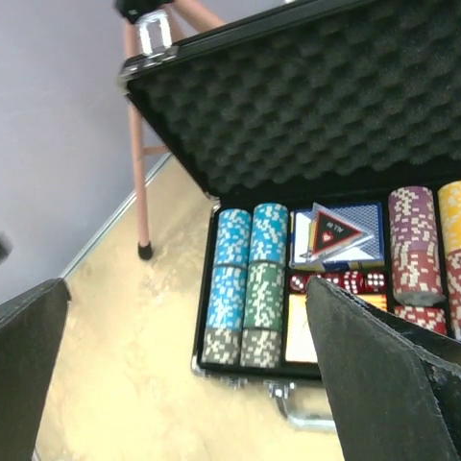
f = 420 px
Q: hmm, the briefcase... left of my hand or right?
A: Right
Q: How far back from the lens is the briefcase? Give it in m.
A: 0.369 m
